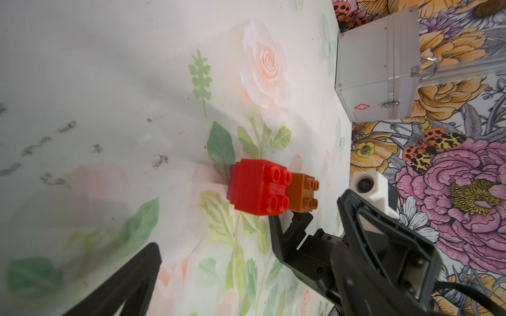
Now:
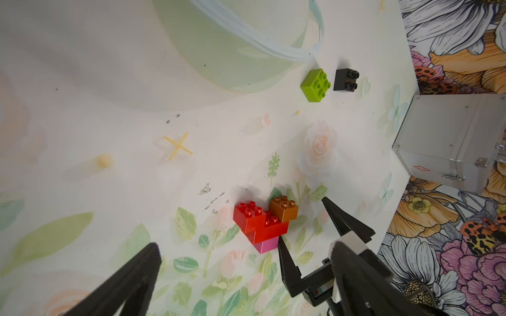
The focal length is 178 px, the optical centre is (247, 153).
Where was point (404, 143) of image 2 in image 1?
[345, 80]
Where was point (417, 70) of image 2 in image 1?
[335, 8]
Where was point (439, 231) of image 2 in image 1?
[388, 165]
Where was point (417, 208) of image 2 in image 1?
[364, 153]
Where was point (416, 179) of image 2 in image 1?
[356, 127]
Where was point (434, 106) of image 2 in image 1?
[358, 38]
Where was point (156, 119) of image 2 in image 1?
out of view
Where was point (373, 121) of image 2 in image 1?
[315, 51]
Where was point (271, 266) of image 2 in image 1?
[246, 268]
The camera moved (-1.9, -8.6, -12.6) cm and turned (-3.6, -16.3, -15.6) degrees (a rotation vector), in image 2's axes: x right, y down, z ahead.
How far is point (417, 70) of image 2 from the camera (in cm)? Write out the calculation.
Match in image 1: (335, 8)
Lens distortion: small, but non-square pixels can throw off triangulation
Depth ≈ 47.8 cm
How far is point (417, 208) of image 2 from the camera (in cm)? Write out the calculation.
Match in image 1: (364, 153)
Lens distortion: small
Corrected for the turn = (364, 153) rotated by (3.6, 16.3, 15.6) degrees = (450, 189)
Disparity in x = 450 − 417 = 33 px
Pixels from centre = 450 − 247 = 203 px
Depth = (focal length × move right − pixels from centre × move ahead) / disparity = (178 × (-1.9) − 203 × (-12.6)) / 33 = (-338.2 − (-2557.8)) / 33 = 2219.6 / 33 = 67.3 cm
